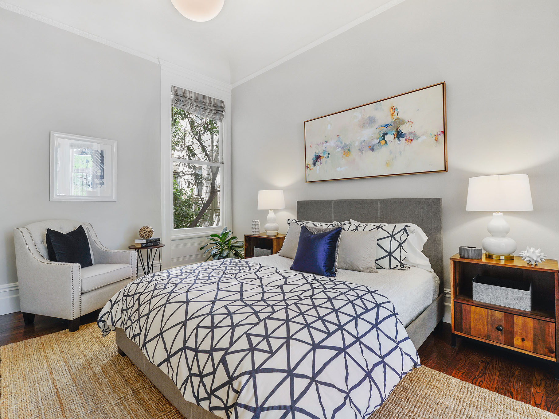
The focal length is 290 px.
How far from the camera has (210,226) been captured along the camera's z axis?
4.44 m

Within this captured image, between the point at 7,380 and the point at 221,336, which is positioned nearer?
the point at 221,336

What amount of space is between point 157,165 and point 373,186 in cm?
275

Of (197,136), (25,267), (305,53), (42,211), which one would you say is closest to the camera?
(25,267)

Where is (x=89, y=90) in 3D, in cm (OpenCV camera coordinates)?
(-218, -137, 328)

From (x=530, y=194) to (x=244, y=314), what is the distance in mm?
2105

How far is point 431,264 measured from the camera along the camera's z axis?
2.55m

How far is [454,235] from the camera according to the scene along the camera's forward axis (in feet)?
8.31

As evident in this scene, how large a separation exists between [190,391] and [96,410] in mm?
698

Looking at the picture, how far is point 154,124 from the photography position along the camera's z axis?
3.83m

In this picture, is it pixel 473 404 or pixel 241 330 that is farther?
pixel 473 404

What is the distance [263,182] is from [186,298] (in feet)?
9.18

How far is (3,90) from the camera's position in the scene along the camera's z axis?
2746 mm

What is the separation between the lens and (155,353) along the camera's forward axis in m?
1.41

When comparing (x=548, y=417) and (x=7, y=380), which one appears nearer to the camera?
(x=548, y=417)

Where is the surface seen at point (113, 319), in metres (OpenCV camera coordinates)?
(-1.09, 0.72, 1.88)

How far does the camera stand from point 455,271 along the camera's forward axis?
218cm

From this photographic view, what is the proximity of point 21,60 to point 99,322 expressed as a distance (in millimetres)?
2768

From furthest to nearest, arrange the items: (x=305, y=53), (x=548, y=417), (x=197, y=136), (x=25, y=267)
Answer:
1. (x=197, y=136)
2. (x=305, y=53)
3. (x=25, y=267)
4. (x=548, y=417)

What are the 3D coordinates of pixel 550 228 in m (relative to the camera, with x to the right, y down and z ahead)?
(1.93, 0.14, 2.13)

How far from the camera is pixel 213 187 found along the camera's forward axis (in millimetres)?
4492

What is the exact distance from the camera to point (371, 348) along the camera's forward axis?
1.26m

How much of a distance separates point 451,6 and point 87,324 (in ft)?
13.7
